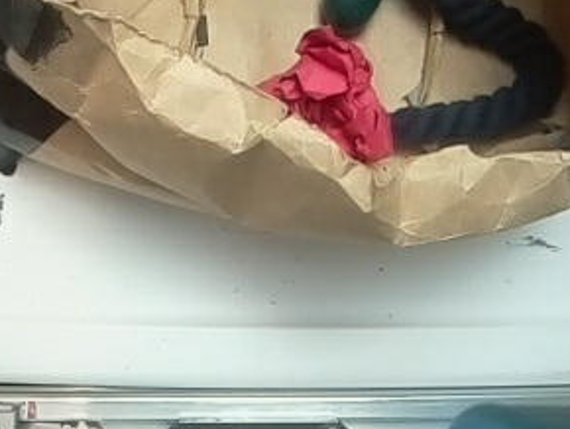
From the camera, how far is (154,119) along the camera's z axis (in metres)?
0.17

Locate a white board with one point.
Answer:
(162, 288)

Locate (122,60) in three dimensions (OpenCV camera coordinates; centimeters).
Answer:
(-4.1, -4.0, 16.5)

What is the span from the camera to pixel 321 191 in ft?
0.57

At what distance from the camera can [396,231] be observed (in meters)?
0.18

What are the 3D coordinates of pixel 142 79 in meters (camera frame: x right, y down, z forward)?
(-0.036, -0.035, 0.166)

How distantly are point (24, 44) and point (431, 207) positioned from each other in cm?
11.7

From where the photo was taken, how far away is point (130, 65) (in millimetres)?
166

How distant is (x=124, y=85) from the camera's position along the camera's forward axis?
0.548 feet

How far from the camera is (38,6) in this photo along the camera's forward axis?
15.9 centimetres

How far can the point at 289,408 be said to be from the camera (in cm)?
29.5

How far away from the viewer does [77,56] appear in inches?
6.57
